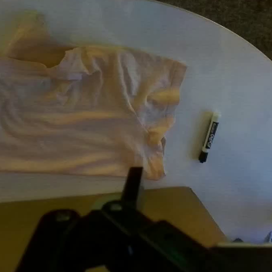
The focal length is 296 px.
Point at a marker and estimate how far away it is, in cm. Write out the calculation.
Pixel: (207, 138)
Edges: (201, 162), (218, 113)
Size in pixels = √((218 − 201)² + (162 − 113)²) = 52 px
Actual size ≈ 12.2 cm
Depth = focal length × actual size / size in pixels = 296 × 12.2 / 52 = 69.4 cm
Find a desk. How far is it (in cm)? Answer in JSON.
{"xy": [255, 86], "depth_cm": 66.0}
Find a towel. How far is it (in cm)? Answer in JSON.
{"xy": [54, 110], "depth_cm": 55.5}
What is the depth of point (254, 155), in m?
0.731
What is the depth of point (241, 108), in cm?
67.2
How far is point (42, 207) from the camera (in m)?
0.590
